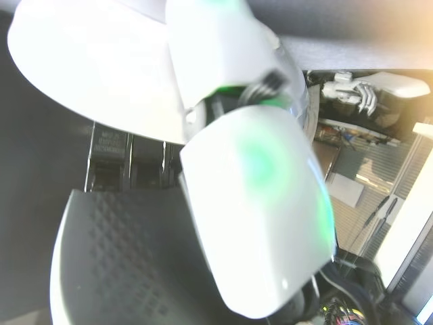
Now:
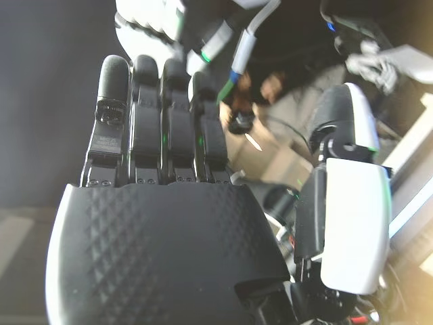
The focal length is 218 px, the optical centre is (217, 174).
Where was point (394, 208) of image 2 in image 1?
[429, 288]
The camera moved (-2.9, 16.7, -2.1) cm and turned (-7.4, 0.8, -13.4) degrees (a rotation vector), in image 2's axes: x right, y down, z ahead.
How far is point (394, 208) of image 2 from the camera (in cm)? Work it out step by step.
Same point in image 1: (429, 288)
Lens distortion: too large to triangulate
Depth by eye ≈ 40.9 cm
